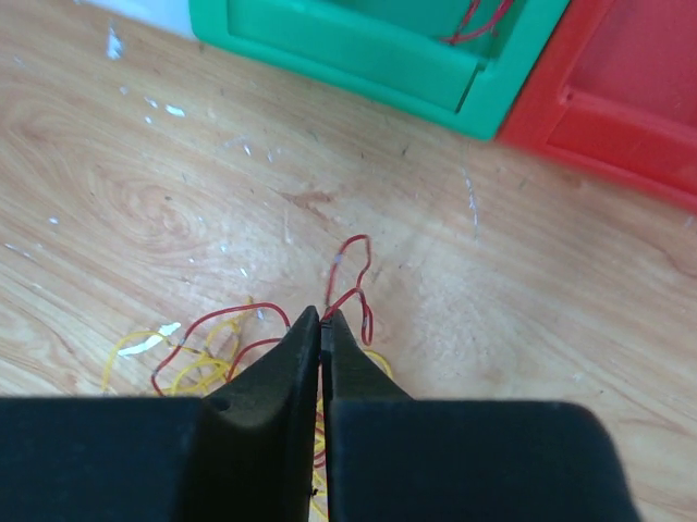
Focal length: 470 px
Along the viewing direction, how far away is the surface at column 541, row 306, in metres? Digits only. 0.203
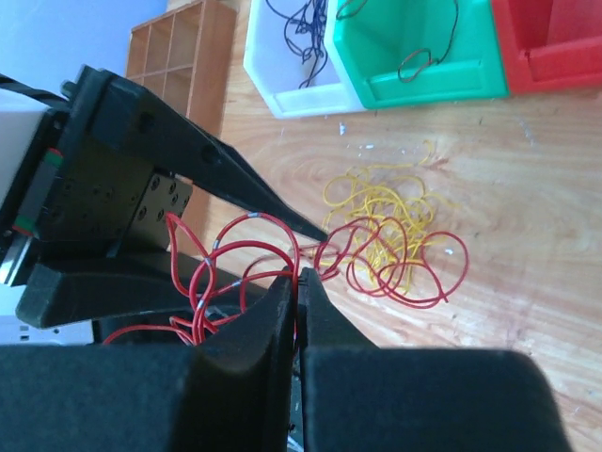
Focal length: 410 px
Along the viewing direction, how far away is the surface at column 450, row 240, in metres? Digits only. 0.316
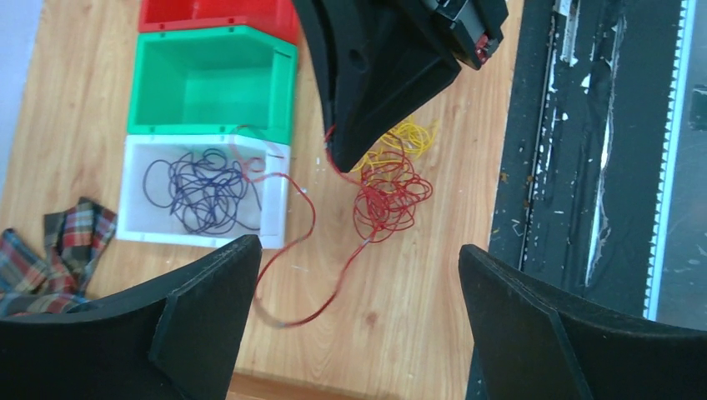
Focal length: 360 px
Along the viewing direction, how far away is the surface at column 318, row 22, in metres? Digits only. 0.134
